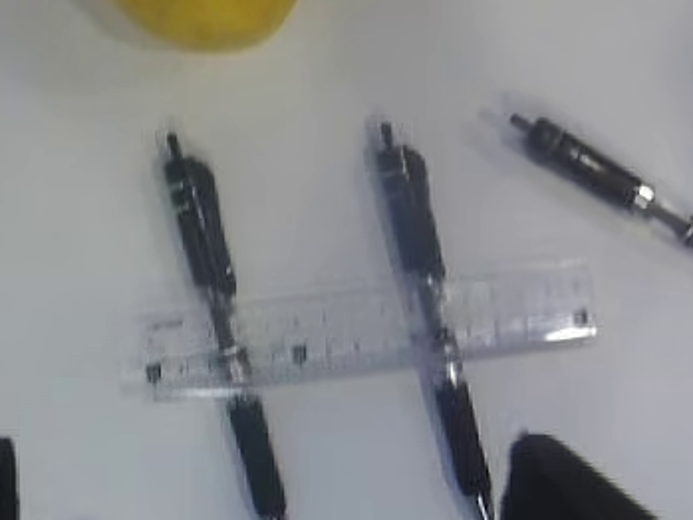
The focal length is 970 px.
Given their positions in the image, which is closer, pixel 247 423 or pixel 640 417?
pixel 247 423

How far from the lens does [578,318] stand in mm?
364

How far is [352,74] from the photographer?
0.344 m

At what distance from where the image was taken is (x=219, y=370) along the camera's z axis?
331 mm

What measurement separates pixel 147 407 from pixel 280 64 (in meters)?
0.128

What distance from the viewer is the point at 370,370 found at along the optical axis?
0.348m

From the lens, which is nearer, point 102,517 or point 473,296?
point 102,517

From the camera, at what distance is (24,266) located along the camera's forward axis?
0.322 m

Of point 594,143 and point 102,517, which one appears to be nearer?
point 102,517

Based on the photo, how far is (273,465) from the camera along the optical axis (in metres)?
0.334

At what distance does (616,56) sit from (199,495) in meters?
0.215

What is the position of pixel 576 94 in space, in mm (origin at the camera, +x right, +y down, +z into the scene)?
(82, -60, 362)

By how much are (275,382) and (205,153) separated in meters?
0.083

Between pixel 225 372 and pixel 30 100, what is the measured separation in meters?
0.114

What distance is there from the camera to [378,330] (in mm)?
347

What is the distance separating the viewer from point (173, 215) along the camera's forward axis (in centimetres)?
33.2

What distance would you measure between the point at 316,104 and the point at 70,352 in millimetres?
121

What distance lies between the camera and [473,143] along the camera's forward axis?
0.354m

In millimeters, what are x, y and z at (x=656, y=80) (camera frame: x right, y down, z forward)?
(111, -65, 368)

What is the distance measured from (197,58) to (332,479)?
15.4cm

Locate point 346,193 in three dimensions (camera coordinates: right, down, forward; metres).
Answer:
(0.000, -0.023, 0.345)
